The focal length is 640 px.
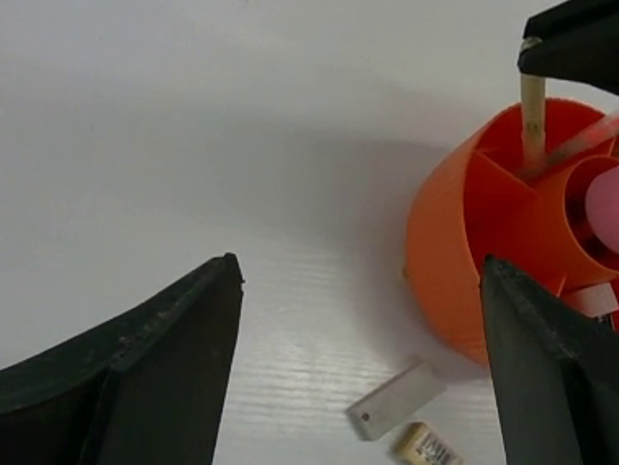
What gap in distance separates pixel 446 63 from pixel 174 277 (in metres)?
0.239

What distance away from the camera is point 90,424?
0.082 m

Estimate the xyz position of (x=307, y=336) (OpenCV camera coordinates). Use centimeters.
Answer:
(0.0, 5.8, 36.7)

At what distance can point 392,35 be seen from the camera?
0.439m

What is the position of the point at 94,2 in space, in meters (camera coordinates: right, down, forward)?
(-0.126, -0.136, 0.386)

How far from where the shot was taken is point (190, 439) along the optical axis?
0.120m

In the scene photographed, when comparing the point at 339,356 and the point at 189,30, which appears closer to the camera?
the point at 339,356

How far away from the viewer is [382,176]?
0.407 meters

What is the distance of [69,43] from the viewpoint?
376mm

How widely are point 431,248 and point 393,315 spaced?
0.203 feet

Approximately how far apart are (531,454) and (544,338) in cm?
2.3

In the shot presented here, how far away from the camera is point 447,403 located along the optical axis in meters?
0.378

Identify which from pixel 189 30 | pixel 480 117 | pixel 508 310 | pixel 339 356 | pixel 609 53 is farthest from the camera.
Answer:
pixel 480 117

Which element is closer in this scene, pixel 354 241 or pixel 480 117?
pixel 354 241

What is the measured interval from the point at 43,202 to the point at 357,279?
175mm

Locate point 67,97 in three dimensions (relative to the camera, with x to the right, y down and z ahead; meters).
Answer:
(-0.132, -0.075, 0.368)

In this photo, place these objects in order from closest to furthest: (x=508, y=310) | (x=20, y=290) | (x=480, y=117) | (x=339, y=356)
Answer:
(x=508, y=310) < (x=20, y=290) < (x=339, y=356) < (x=480, y=117)

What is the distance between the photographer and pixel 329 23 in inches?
16.81

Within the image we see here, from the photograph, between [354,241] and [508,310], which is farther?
[354,241]

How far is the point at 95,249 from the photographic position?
350 mm

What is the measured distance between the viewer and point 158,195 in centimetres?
36.7

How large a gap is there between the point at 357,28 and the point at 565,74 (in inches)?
8.33

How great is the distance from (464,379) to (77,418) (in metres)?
0.336
